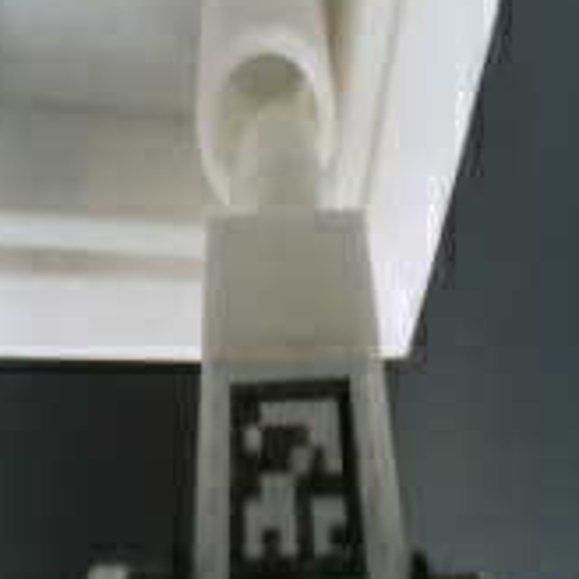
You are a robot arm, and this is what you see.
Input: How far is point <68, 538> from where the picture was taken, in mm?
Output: 270
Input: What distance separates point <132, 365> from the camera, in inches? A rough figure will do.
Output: 8
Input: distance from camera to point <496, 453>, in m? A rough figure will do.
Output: 0.26
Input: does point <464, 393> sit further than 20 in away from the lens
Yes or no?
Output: No
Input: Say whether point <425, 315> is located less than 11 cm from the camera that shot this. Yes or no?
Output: No
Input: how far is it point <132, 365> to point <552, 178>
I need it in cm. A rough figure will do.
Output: 15
